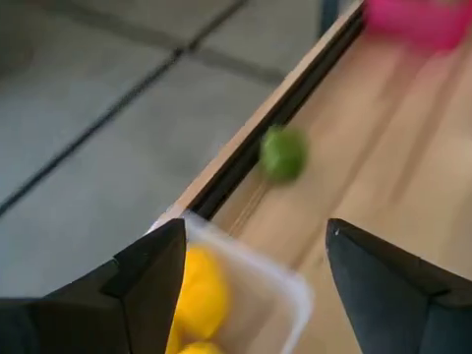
1. In a NumPy image array indexed as img[row, col] with row 0 at the top, is the row index of the green oval fruit located at (284, 147) smaller than that of the yellow lemon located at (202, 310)?
Yes
2. In Hebrew reading order, which of the green oval fruit located at (284, 147) or the yellow lemon would be read last?
The yellow lemon
